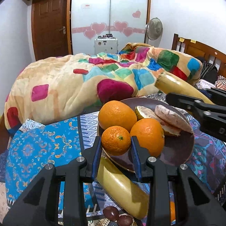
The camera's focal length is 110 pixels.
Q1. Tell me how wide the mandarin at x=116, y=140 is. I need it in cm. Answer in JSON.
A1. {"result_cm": 3.0}

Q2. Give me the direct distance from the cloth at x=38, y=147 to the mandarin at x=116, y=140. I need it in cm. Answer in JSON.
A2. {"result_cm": 18.2}

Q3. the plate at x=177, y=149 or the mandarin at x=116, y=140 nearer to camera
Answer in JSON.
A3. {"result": "mandarin"}

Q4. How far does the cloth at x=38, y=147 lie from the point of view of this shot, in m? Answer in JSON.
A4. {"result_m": 0.169}

